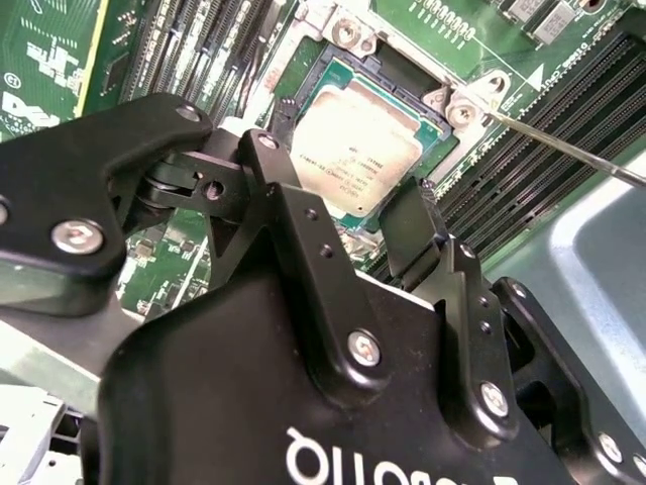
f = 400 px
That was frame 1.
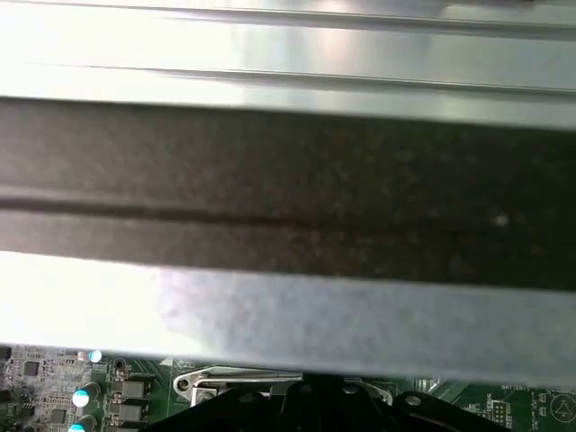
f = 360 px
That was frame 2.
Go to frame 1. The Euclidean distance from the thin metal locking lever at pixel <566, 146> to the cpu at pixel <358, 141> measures 6.2 cm.
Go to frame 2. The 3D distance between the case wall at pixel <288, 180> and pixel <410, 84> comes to 21.1 cm.
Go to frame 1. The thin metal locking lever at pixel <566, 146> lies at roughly 10.4 cm from the camera.
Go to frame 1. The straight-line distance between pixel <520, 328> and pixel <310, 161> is 8.6 cm.
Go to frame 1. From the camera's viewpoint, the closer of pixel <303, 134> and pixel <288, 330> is pixel <288, 330>.
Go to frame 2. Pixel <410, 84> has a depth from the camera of 20.8 cm.
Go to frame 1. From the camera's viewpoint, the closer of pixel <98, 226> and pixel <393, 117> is pixel <98, 226>.
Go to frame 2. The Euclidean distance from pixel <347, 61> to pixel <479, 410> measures 19.7 cm.
